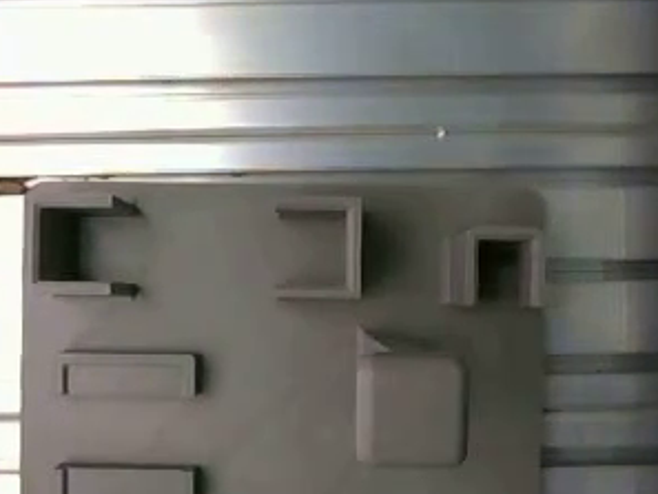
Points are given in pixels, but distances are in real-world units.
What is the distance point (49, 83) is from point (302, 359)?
160mm

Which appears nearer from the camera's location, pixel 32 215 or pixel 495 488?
pixel 32 215

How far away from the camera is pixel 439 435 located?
226 mm

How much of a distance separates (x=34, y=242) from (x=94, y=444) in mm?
91

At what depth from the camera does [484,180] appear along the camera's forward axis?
1.231 ft

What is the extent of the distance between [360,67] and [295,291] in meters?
0.105

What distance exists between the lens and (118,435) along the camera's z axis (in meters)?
0.361

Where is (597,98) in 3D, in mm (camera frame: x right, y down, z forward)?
(113, -62, 377)

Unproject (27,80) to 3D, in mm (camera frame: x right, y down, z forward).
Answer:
(-129, -71, 378)

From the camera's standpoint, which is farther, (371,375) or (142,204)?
(142,204)

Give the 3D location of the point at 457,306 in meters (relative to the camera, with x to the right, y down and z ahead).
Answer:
(0.053, 0.025, 0.367)

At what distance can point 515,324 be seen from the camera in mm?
367

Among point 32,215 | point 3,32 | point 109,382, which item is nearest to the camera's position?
point 32,215

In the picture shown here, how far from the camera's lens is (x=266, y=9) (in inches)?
14.88

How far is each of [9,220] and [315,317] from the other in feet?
0.450

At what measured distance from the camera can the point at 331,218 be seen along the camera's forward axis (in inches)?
14.21

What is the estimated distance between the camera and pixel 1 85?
1.241 ft

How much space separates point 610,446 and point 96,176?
24.7 centimetres

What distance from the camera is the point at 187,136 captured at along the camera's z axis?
376mm

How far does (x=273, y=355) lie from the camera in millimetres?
364

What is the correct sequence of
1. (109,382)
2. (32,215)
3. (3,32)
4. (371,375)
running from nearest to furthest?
1. (371,375)
2. (32,215)
3. (109,382)
4. (3,32)

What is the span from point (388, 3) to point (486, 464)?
0.198m

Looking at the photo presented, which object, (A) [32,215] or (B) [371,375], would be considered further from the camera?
(A) [32,215]
